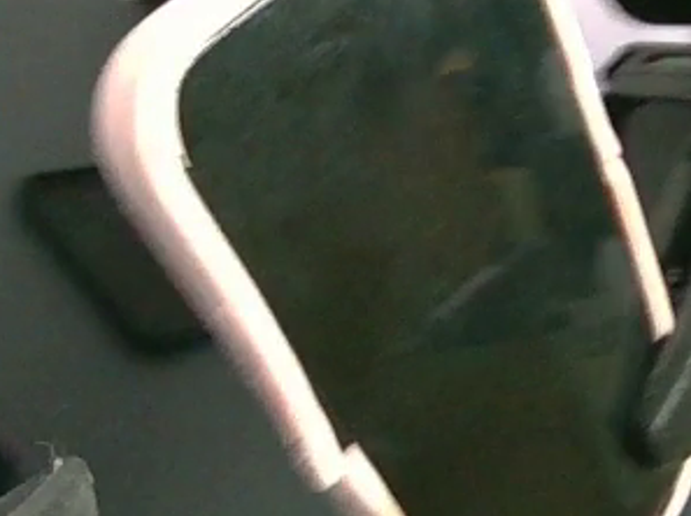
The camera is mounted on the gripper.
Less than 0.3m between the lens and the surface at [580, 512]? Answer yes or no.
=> Yes
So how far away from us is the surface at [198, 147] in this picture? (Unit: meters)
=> Roughly 0.106m
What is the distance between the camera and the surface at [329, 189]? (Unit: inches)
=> Roughly 4.7in
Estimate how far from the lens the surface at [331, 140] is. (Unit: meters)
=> Roughly 0.118m
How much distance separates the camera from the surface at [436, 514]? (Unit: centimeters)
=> Roughly 14.3cm
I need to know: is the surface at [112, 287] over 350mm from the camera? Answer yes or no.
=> Yes
